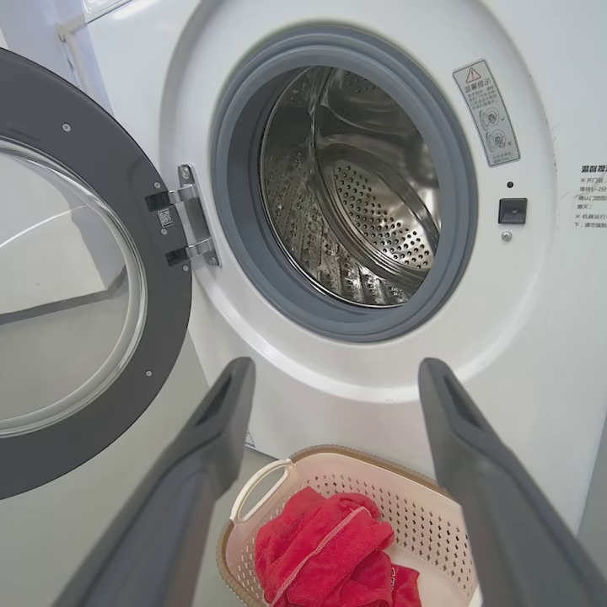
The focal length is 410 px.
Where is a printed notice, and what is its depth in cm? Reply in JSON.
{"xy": [598, 201], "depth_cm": 28.9}
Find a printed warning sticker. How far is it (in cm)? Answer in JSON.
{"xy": [475, 81], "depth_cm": 31.0}
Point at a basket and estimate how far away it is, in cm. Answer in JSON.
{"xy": [329, 469], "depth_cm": 55.9}
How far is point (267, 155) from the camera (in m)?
0.539
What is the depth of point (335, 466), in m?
0.556
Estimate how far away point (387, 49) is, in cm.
33.3
